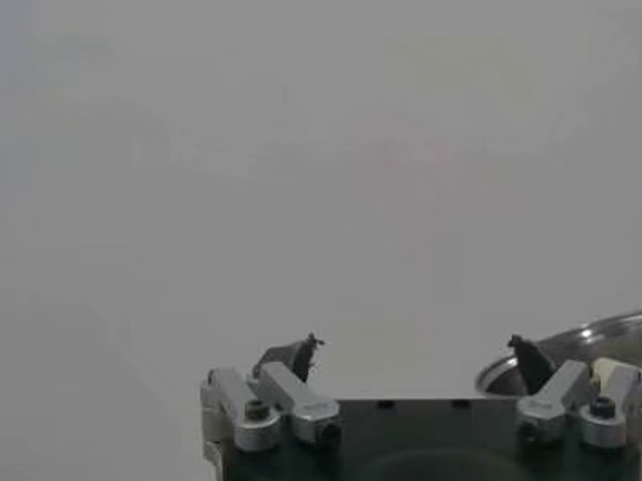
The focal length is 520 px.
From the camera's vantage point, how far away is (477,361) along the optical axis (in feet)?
2.200

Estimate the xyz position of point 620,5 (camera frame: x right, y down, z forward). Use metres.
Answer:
(0.444, -0.350, 0.715)

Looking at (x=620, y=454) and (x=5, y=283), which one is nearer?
(x=620, y=454)

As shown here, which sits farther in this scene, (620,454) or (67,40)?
(67,40)

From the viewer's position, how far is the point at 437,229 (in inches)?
27.05

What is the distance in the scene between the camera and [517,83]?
70.5 cm

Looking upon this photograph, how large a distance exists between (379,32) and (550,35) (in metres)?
0.251

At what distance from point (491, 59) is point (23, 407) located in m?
0.744

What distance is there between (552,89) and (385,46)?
0.246 metres

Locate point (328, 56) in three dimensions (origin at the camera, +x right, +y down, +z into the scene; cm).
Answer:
(1.1, -25.0, 70.8)

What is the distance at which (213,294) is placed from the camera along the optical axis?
67.9 centimetres

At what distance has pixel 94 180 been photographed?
689 millimetres

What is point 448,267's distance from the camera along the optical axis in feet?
2.237

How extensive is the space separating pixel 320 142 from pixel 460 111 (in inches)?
7.79

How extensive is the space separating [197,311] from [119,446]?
0.593 feet

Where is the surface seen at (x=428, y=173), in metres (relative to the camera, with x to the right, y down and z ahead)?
(0.146, -0.090, 0.694)

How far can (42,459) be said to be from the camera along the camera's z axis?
0.661 metres

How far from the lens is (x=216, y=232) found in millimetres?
686

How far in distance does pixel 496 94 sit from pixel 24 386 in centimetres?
70.4

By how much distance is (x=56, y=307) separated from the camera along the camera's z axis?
676 mm

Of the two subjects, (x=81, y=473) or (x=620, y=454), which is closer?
(x=620, y=454)
